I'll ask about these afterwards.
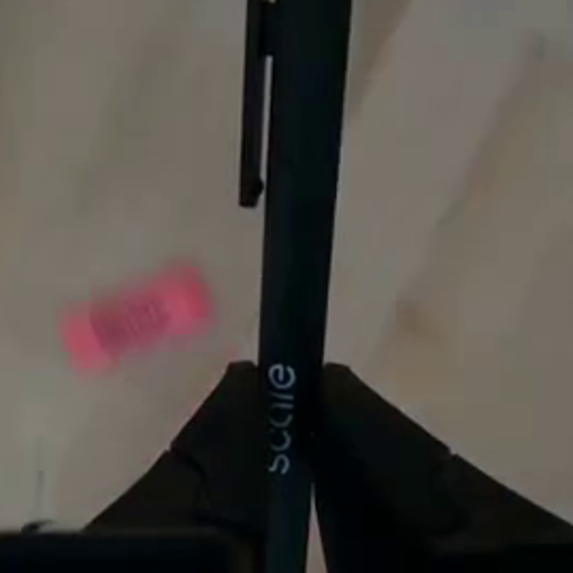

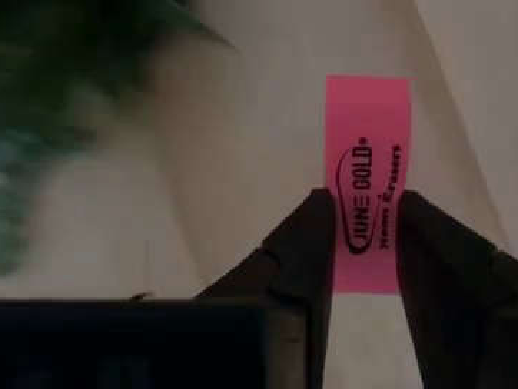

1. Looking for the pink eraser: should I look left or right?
right
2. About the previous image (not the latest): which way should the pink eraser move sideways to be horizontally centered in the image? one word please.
right
